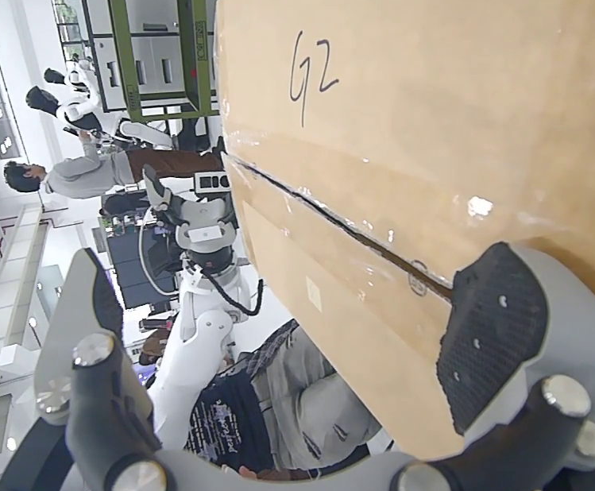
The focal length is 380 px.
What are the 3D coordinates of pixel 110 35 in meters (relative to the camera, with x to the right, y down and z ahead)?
(-0.839, -0.929, 1.616)

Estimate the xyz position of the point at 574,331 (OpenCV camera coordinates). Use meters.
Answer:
(0.057, 0.018, 0.076)

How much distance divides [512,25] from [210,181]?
1.555 ft

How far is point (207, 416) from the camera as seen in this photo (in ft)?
3.453

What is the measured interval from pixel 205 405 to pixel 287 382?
237 millimetres

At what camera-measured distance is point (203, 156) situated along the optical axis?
3.213m

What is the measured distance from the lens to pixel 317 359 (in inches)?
41.25

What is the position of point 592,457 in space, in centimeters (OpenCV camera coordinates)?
(6.1, 4.4, 7.6)

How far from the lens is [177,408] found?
20.08 inches

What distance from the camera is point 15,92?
5958mm

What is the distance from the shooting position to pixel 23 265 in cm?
657.1

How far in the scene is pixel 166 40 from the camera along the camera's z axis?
5.780 ft

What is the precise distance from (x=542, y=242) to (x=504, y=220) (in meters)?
0.019

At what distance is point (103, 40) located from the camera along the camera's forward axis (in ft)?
5.366

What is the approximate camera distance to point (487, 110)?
11.9 cm

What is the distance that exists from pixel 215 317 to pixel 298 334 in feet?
1.970

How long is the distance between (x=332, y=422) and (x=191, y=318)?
600mm
